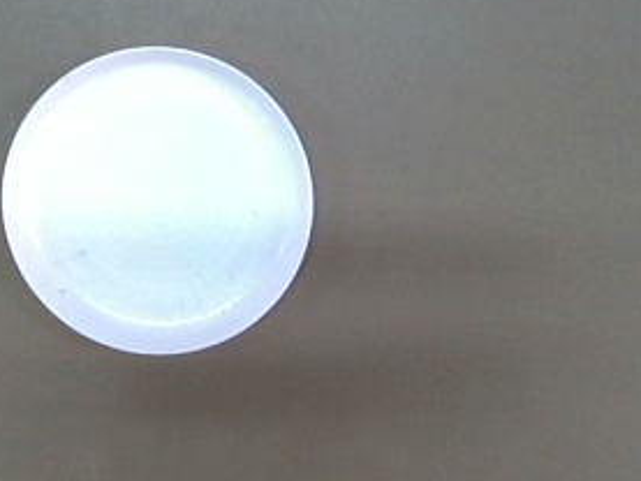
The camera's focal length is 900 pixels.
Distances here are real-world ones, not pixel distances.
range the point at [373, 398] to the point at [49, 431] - 20.9 centimetres
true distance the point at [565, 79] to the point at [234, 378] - 27.4 centimetres
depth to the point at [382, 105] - 54.5 centimetres
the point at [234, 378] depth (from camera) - 56.8 centimetres
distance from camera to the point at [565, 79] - 55.0 centimetres
